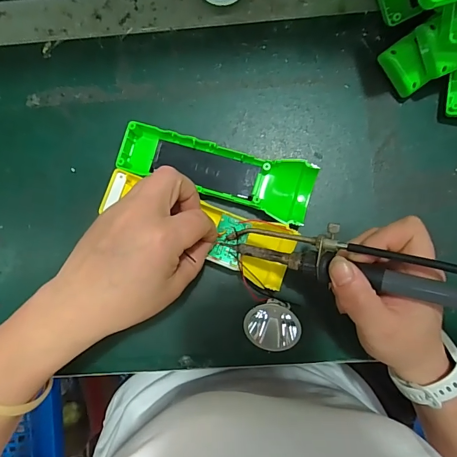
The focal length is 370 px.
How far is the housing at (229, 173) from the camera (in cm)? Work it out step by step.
Edges: (121, 142), (310, 196)
Physical span ≈ 16.7 cm
Apparent span = √((310 - 121)² + (196 - 142)²) = 197 px
Distance from the camera = focal length · physical span / apparent span = 370 · 16.7 / 197 = 31.4 cm
